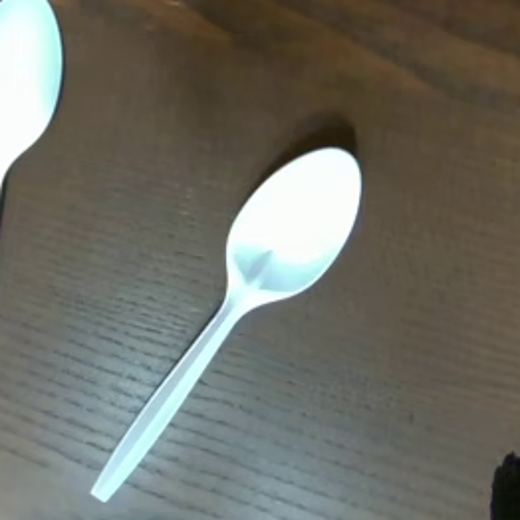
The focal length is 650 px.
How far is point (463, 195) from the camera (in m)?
0.23
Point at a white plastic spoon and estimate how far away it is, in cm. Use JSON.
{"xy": [294, 221], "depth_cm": 22.8}
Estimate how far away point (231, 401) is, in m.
0.25
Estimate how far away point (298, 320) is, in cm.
24.6
